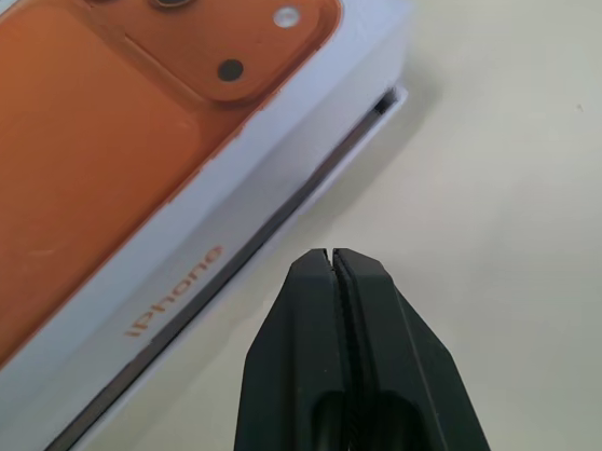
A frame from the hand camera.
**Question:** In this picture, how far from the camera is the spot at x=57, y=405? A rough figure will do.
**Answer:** The camera is 10 cm from the spot at x=57, y=405.

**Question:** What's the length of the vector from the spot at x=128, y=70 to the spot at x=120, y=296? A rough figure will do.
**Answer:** 6 cm or so.

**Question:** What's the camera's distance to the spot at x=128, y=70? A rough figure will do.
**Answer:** 11 cm from the camera.

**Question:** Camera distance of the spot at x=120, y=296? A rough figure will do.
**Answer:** Somewhere near 9 cm.

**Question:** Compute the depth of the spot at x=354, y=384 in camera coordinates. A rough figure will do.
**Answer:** Roughly 6 cm.

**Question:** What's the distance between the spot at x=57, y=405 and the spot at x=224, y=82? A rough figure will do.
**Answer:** They're about 9 cm apart.

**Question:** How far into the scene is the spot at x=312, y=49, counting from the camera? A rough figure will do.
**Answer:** Its depth is about 11 cm.

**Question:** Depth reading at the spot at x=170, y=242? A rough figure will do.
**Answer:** The depth is 9 cm.

